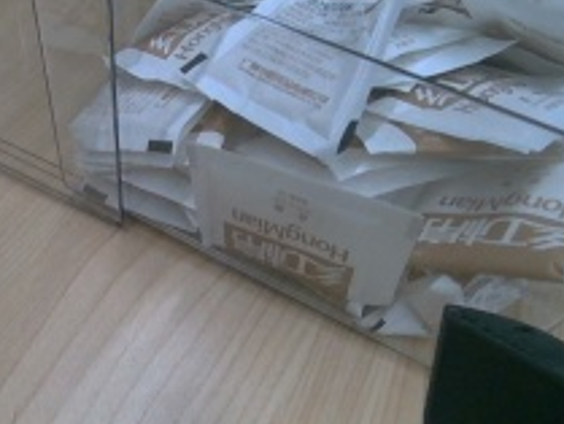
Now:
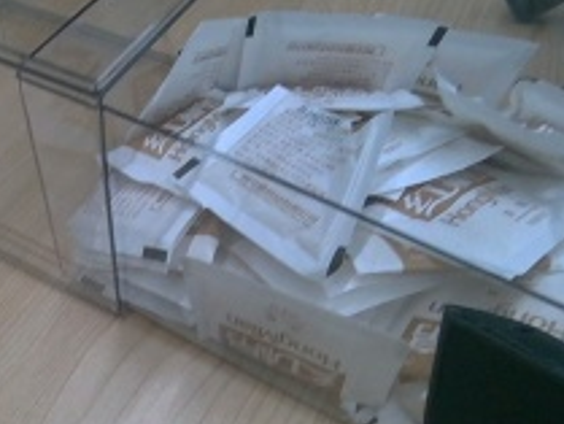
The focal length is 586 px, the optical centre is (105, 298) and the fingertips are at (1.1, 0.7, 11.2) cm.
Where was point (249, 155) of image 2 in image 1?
[257, 46]
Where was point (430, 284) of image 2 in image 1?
[443, 175]
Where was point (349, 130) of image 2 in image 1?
[362, 12]
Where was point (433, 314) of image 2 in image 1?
[443, 208]
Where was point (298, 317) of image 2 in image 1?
[306, 203]
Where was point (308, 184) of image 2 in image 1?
[319, 69]
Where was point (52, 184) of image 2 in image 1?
[58, 90]
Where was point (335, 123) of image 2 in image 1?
[347, 8]
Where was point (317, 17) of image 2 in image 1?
out of view
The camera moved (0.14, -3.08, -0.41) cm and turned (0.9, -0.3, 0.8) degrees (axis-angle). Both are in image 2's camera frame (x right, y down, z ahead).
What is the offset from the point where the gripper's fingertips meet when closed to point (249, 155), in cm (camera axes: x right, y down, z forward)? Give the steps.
Same point in image 1: (257, 46)
Lens distortion: small
Without the rotation = (257, 46) rotated by (-0.9, 0.3, -0.8) degrees = (256, 54)
Disparity in y = 54 - 155 = -101 px
Pixels from centre = 54 - 298 = -244 px
Depth = (focal length × move down - pixels from centre × move ahead) / disparity = (586 × (-3.08) - (-244) × (-0.41)) / (-101) = (-1804.88 - 100.04) / (-101) = -1904.92 / (-101) = 18.9 cm
Right of the camera = (x - centre x) × depth / focal length = (249 - 105) × 18.9 / 586 = 4.6 cm
Down from the camera = (y - centre y) × depth / focal length = (155 - 298) × 18.9 / 586 = -4.6 cm
From the fingertips = (right, down, depth) - fingertips = (4.6, -4.6, 18.9) - (1.1, 0.7, 11.2) = (3.5, -5.3, 7.7) cm
Would the fingertips close on that exact spot? no
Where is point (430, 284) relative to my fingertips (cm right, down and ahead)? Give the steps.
Same point in image 1: (443, 175)
Lens distortion: small
Without the rotation = (443, 175) rotated by (-0.9, 0.3, -0.8) degrees = (444, 180)
Disparity in y = 180 - 284 = -104 px
Pixels from centre = 180 - 298 = -118 px
Depth = (focal length × move down - pixels from centre × move ahead) / disparity = (586 × (-3.08) - (-118) × (-0.41)) / (-104) = (-1804.88 - 48.38) / (-104) = -1853.26 / (-104) = 17.8 cm
Right of the camera = (x - centre x) × depth / focal length = (430 - 105) × 17.8 / 586 = 9.9 cm
Down from the camera = (y - centre y) × depth / focal length = (284 - 298) × 17.8 / 586 = -0.4 cm
From the fingertips = (right, down, depth) - fingertips = (9.9, -0.4, 17.8) - (1.1, 0.7, 11.2) = (8.8, -1.1, 6.6) cm
Would the fingertips close on that exact spot? no
